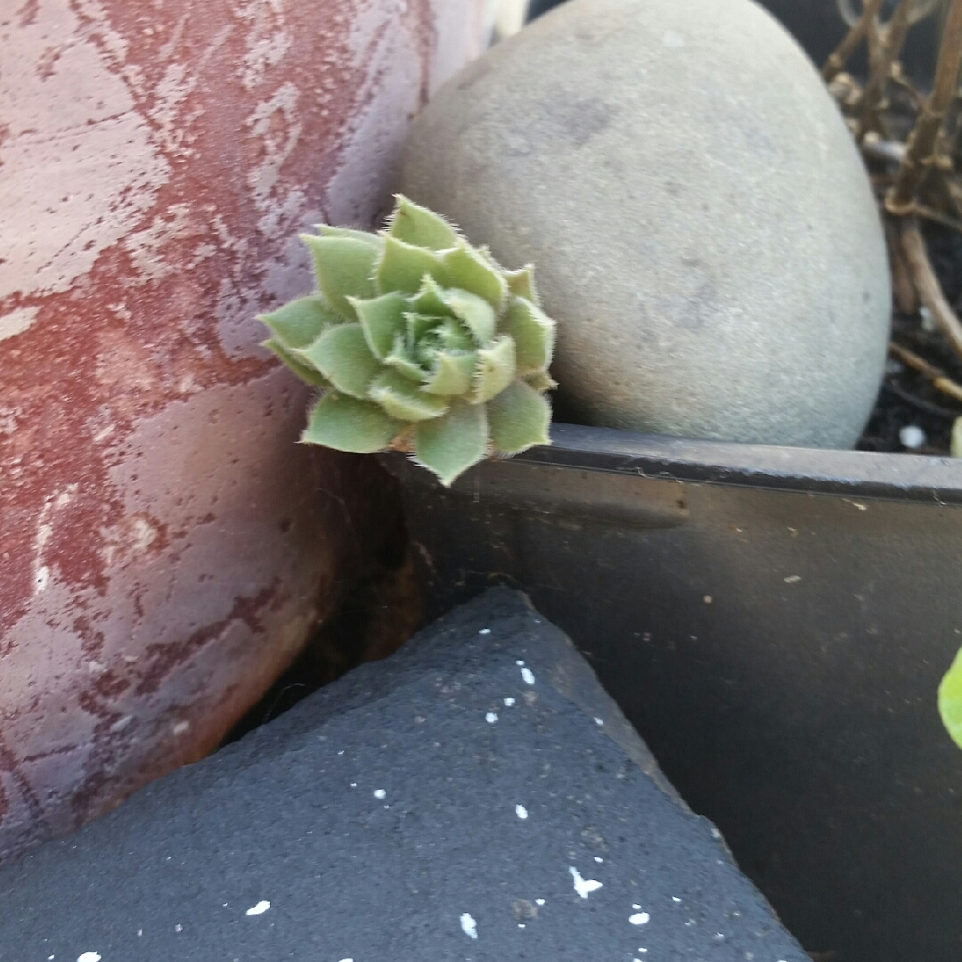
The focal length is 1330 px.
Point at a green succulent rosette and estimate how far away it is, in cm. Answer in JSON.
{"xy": [419, 346], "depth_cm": 14.8}
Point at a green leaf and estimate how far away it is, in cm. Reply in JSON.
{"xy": [349, 425], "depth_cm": 15.2}
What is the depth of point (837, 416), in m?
0.176
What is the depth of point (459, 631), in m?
0.168
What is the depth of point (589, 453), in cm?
15.5
